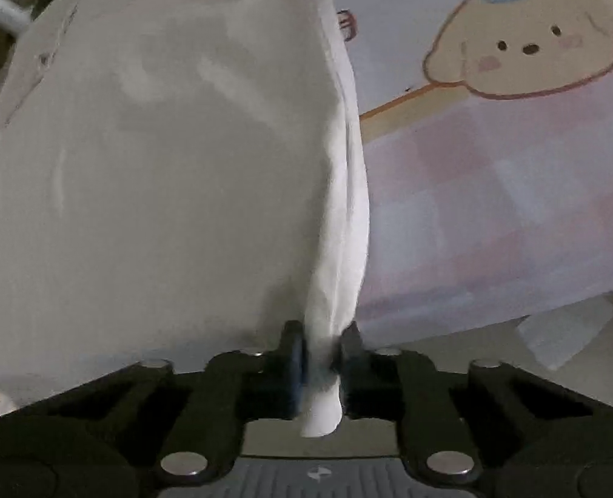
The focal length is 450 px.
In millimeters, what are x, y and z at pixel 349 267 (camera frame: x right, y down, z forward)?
(13, 6, 142)

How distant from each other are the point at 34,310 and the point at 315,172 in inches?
9.26

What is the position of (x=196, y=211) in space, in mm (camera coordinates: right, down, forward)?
(-53, -18, 213)

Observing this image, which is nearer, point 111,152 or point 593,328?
point 111,152

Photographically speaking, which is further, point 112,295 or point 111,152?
point 111,152

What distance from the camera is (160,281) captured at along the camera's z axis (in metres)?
0.21

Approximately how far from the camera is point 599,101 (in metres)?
0.13

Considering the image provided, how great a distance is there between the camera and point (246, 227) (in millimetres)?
193

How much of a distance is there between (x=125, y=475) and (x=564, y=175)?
0.491 feet

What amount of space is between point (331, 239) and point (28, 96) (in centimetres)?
48.3

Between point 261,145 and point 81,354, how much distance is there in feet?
0.52

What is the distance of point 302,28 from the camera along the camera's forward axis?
0.687 feet

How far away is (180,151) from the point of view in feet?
0.76

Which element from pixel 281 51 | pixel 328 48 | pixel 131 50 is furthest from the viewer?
pixel 131 50

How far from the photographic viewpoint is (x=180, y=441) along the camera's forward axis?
0.06 metres

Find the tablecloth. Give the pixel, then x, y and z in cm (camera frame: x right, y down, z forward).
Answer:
[544, 159], at (8.3, -3.0, 14.0)

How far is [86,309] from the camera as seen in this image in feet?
0.80

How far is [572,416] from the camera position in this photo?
6.6 centimetres
